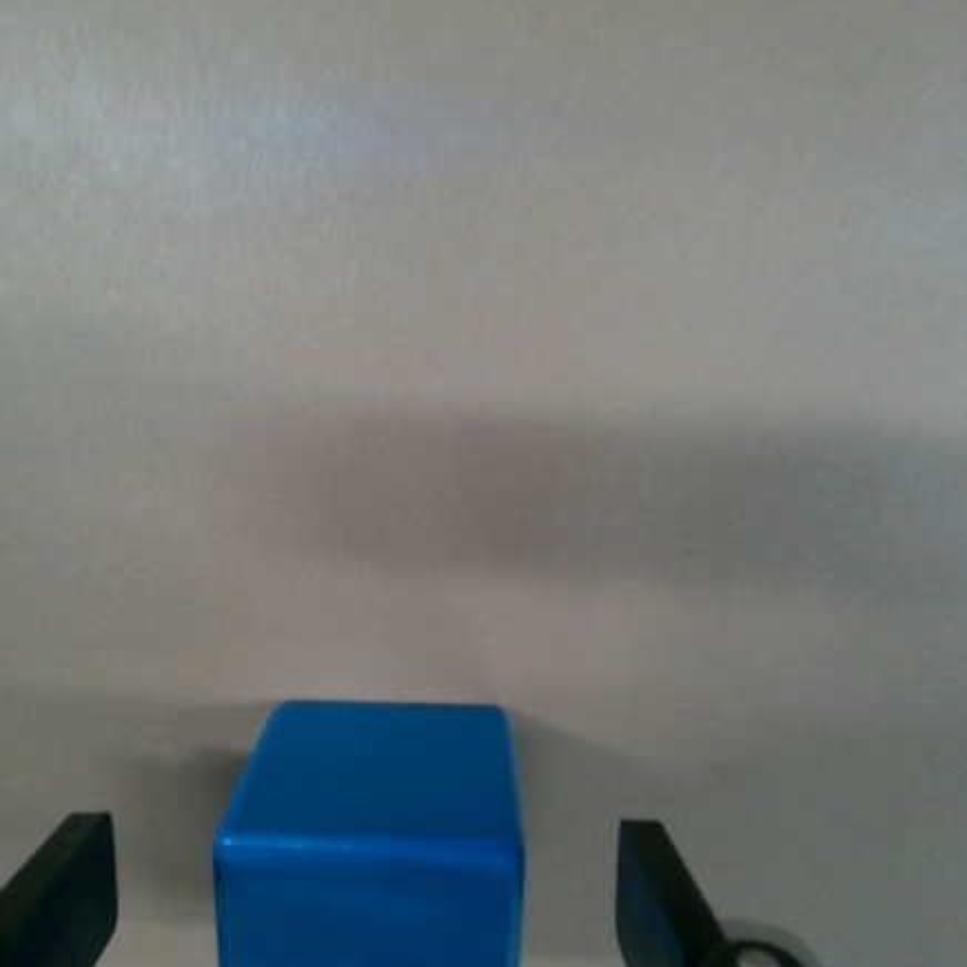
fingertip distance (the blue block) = 38 mm.
